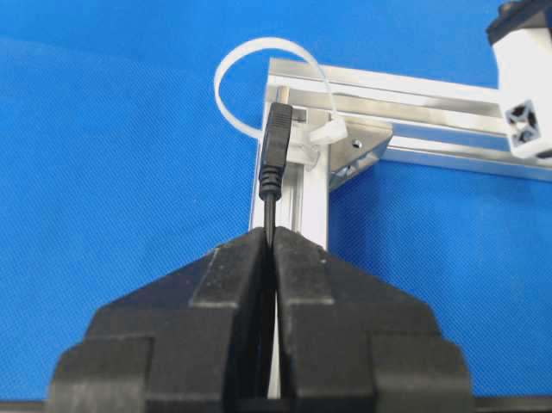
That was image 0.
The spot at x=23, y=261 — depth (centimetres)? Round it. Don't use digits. Twenty-two centimetres.
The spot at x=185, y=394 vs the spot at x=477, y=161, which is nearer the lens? The spot at x=185, y=394.
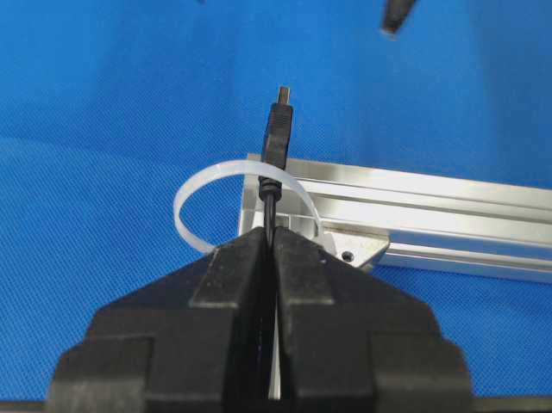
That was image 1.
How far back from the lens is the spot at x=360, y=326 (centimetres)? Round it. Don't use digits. Nine centimetres.
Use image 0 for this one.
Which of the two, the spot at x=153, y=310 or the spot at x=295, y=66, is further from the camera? The spot at x=295, y=66.
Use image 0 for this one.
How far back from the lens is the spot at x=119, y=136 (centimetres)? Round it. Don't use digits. Twenty-six centimetres.
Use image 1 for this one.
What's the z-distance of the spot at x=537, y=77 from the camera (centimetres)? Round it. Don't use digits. Thirty-two centimetres.
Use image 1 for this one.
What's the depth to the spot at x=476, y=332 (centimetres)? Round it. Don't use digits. Twenty-two centimetres.
